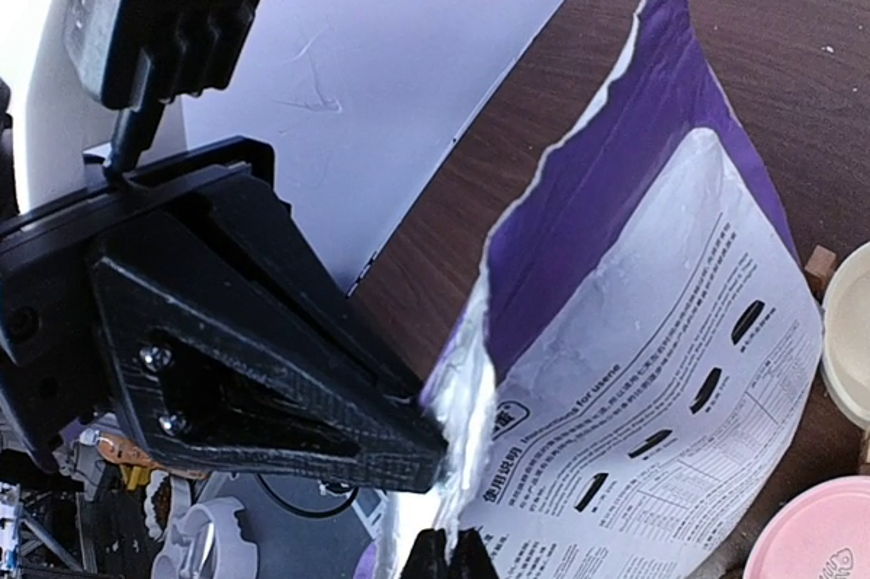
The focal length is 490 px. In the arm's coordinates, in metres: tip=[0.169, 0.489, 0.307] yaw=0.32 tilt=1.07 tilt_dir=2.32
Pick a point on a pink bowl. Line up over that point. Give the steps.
Pink bowl: pixel (822, 565)
Where the gripper would land: (571, 539)
Error right in the picture ≈ 0.087 m
Error up in the picture ≈ -0.049 m
Picture right, in the arm's axes = (cos(yaw), sin(yaw)) = (cos(0.32), sin(0.32)) = (0.949, 0.315)
Picture up, in the arm's axes = (-sin(yaw), cos(yaw)) = (-0.315, 0.949)
Move = error right × picture right + error up × picture up = 0.087 × (0.949, 0.315) + (-0.049) × (-0.315, 0.949) = (0.098, -0.019) m
Target = tip + move = (0.169, 0.489) + (0.098, -0.019) = (0.267, 0.470) m
Length of the move = √(0.098² + (-0.019)²) = 0.100 m
Lined up before moving (within 0.02 m)? 0.100 ≥ 0.02, so no
